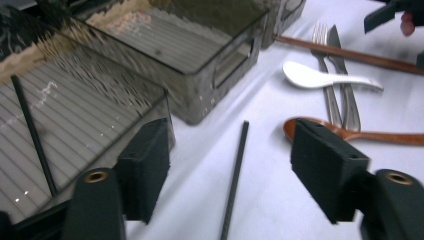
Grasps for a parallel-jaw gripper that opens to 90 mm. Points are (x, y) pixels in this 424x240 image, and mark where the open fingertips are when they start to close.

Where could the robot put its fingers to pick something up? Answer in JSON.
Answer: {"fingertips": [[323, 72], [333, 94]]}

